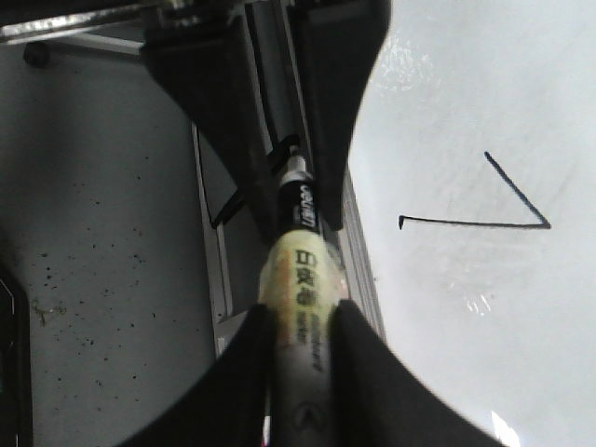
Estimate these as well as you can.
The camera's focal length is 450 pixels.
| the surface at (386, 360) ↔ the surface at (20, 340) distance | 38.4 in |
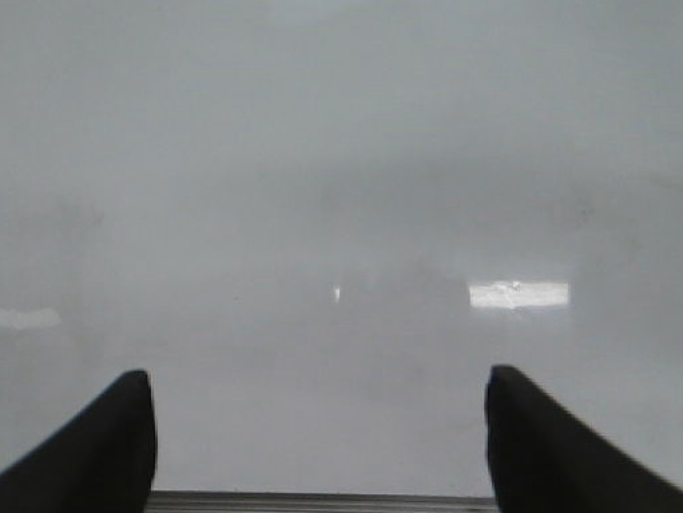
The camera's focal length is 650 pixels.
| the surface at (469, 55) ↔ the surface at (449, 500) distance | 8.0 in |
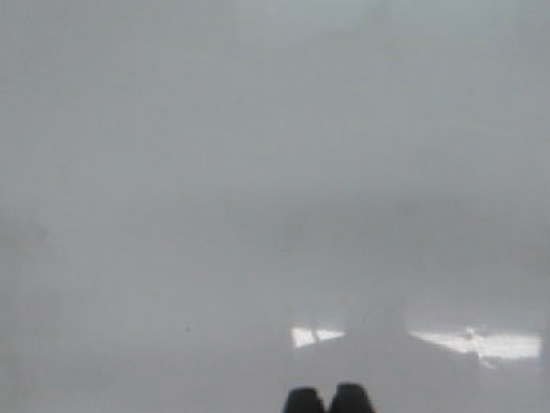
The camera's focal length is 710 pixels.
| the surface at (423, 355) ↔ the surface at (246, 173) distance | 4.4 in |
